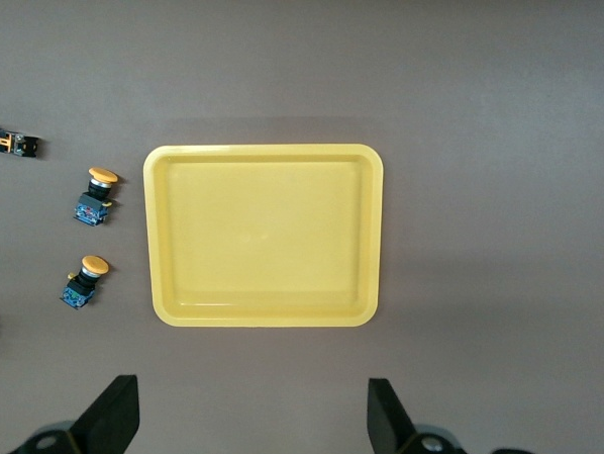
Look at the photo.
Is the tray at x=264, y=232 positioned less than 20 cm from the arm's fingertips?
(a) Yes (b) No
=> b
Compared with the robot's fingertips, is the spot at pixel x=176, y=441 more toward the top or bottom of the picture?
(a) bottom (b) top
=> a
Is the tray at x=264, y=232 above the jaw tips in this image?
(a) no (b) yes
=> b
